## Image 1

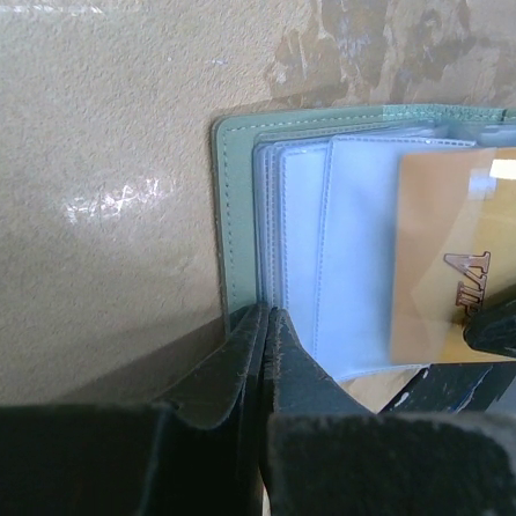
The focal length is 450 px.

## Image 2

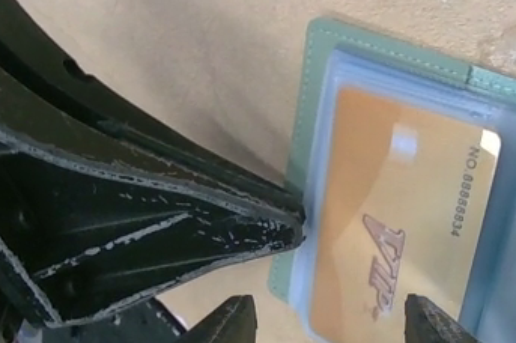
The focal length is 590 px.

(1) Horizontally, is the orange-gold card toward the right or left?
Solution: Right
